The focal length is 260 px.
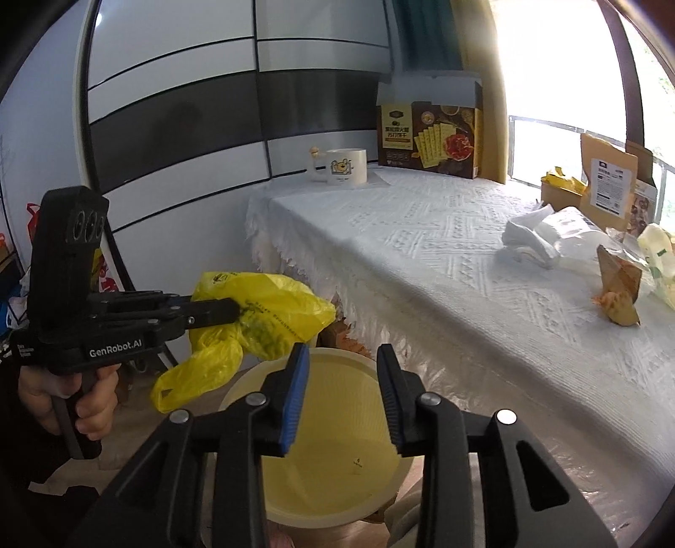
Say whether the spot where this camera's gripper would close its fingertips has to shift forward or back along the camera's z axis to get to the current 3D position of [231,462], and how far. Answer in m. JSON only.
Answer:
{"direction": "back", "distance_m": 0.080}

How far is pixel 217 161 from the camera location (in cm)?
64.1

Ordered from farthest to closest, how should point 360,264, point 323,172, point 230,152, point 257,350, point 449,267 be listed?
point 230,152, point 323,172, point 360,264, point 449,267, point 257,350

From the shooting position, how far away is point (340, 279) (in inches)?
12.58

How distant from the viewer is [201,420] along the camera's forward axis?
67 mm

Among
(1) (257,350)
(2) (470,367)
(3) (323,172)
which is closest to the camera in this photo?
(2) (470,367)

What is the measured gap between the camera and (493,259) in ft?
0.803

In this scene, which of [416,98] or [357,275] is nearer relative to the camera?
[357,275]

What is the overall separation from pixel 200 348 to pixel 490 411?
0.719 feet

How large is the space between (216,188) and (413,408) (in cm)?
79.0

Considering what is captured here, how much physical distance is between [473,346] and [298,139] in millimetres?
807

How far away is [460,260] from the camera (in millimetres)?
247

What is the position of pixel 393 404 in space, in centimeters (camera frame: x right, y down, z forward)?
(1.8, 4.2, 8.1)

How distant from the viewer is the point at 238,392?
0.947 feet

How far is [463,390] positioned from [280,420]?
0.162 metres

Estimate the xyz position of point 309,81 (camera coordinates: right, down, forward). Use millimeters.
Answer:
(-107, -657, 654)

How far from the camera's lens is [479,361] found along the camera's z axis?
158 mm

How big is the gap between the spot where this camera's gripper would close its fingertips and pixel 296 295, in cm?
8.2

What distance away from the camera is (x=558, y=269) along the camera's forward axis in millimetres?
214

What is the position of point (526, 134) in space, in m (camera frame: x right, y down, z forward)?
(1.628, -1.305, 1.571)

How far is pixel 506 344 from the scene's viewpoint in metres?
0.146

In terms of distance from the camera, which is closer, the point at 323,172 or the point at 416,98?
the point at 323,172

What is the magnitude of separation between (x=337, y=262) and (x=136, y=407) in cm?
117.6

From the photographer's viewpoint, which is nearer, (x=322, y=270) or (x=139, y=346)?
(x=139, y=346)

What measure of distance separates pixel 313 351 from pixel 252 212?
480 mm

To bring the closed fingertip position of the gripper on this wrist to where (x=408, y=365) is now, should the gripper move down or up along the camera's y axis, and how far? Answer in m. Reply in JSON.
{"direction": "down", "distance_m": 0.047}

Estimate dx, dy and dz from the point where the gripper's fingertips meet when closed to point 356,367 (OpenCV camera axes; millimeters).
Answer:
(18, 72, 189)
